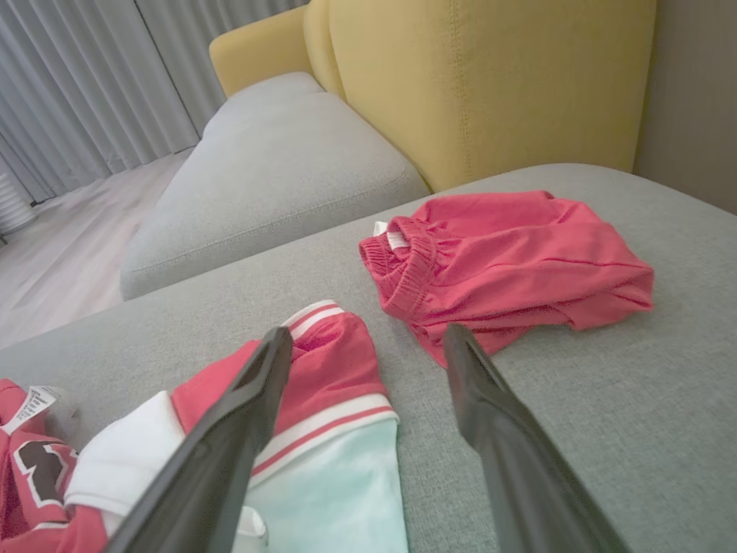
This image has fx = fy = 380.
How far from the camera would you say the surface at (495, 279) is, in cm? Around 21.8 cm
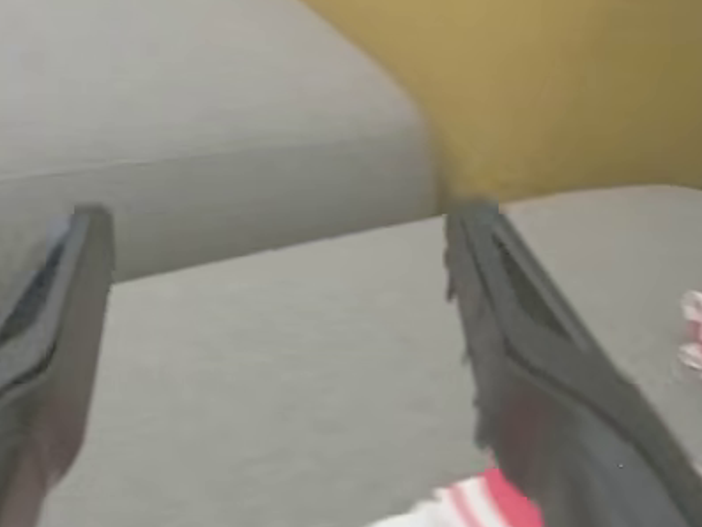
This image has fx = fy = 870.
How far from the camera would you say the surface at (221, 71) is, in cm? Around 65.7 cm
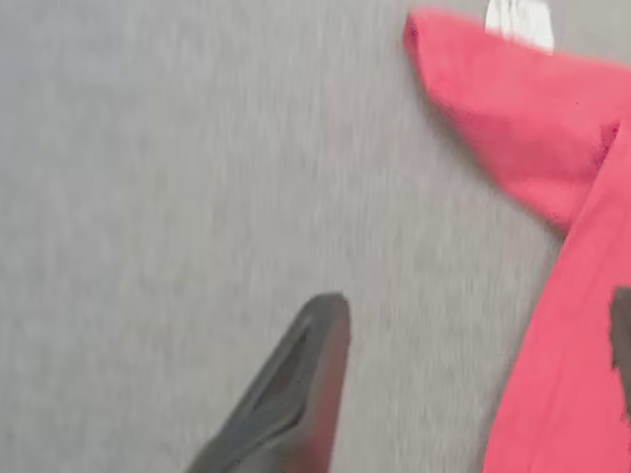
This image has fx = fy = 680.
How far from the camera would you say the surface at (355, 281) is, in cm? Around 21.8 cm
